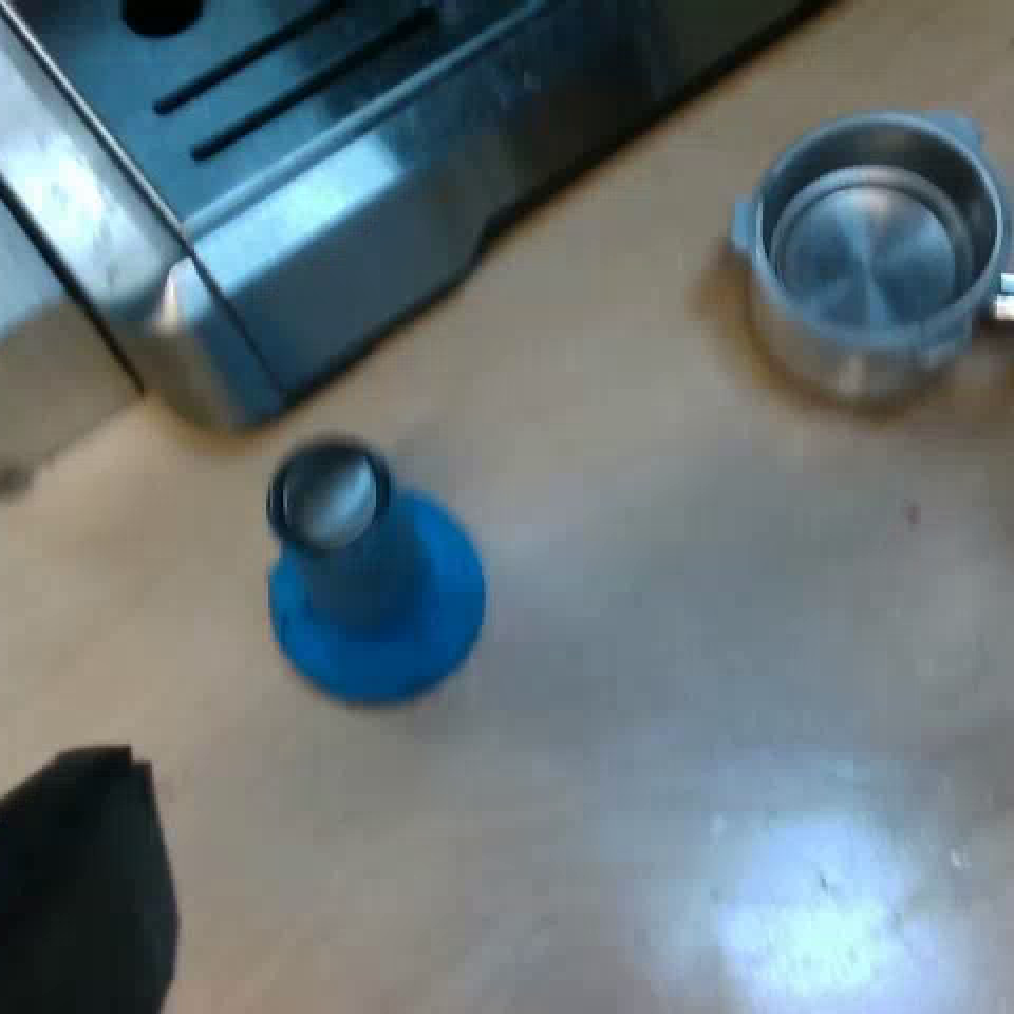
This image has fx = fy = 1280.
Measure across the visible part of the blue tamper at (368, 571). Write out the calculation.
Real size ≈ 4.8 cm
Opposite edges: (273, 571), (480, 571)
Size in pixels = 480 - 273 = 207 px
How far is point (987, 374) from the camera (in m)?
0.329
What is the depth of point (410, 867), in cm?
29.2
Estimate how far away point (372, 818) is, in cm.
29.5
